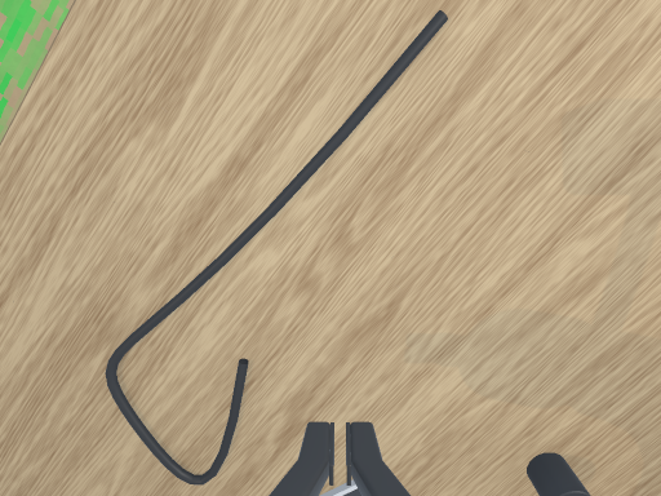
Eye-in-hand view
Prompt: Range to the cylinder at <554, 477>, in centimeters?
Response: I'd say 24.3 cm.

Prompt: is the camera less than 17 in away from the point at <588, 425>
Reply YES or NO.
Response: YES.

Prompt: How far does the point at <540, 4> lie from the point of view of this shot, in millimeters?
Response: The point at <540, 4> sits about 184 mm away.

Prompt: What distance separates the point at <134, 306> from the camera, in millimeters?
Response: Approximately 228 mm.

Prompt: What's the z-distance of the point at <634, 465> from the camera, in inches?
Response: The point at <634, 465> sits about 10.4 in away.

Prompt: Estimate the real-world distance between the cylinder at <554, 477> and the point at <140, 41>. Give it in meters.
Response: Roughly 0.344 m.

